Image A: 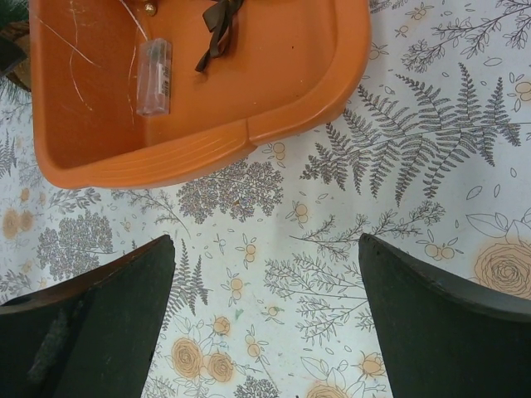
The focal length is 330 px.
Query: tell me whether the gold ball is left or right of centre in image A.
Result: left
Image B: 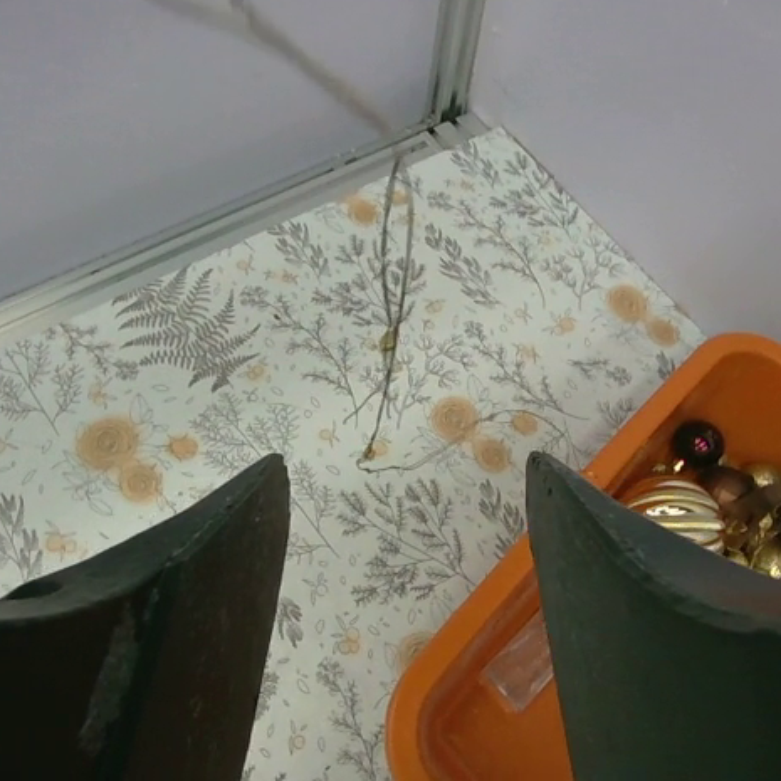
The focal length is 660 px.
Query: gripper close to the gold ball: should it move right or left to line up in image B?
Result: right
